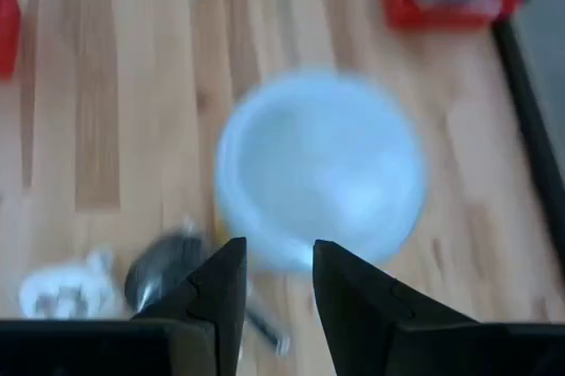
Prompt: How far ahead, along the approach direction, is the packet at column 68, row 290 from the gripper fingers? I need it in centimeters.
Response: 15.2 centimeters forward.

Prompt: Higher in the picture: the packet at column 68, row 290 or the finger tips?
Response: The finger tips are higher in the picture.

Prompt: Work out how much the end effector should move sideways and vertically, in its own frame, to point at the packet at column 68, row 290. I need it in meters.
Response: You'd move 0.168 meters left and 0.130 meters down.

